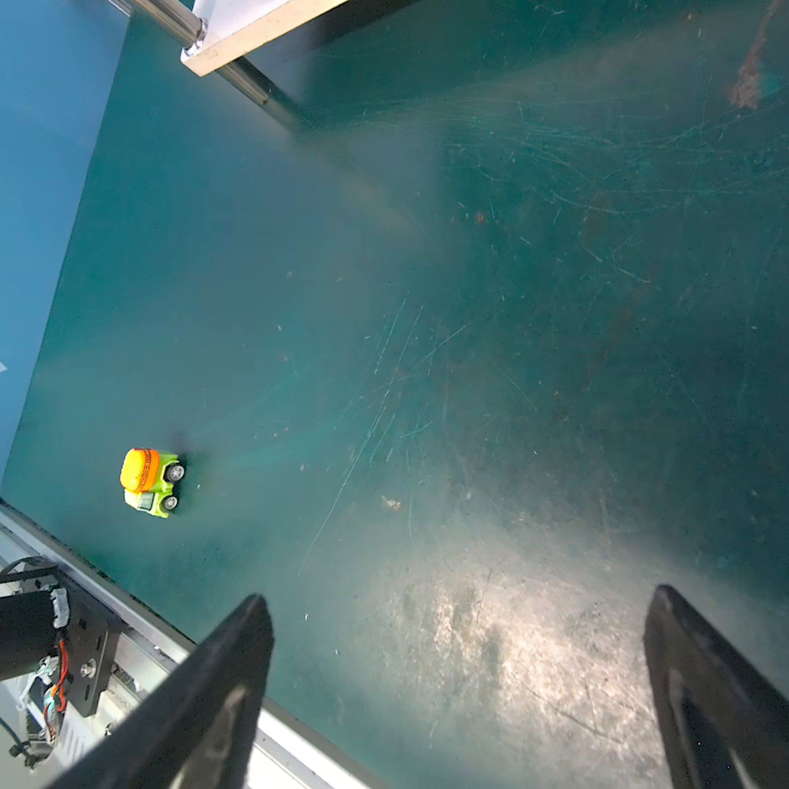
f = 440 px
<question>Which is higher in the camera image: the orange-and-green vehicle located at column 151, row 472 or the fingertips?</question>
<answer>the orange-and-green vehicle located at column 151, row 472</answer>
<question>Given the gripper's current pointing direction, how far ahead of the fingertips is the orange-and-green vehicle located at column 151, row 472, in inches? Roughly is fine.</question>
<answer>about 8 in</answer>
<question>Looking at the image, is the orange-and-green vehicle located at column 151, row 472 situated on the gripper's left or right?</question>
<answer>left</answer>
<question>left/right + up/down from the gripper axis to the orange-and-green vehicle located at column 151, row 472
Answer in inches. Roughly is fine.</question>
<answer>9 in left, 6 in down</answer>
